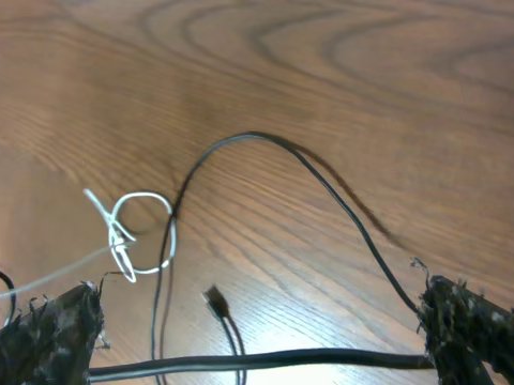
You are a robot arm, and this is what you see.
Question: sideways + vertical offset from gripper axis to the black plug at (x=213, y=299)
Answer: 4.1 cm left; 19.2 cm down.

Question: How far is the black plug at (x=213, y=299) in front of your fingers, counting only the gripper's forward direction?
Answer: Approximately 22.0 cm.

